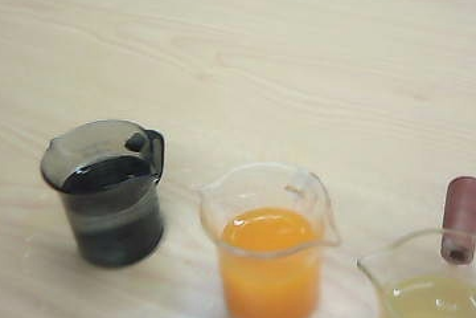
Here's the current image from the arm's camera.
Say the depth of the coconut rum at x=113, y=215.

Approx. 12.2 in.

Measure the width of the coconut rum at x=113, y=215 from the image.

Approx. 1.8 in.

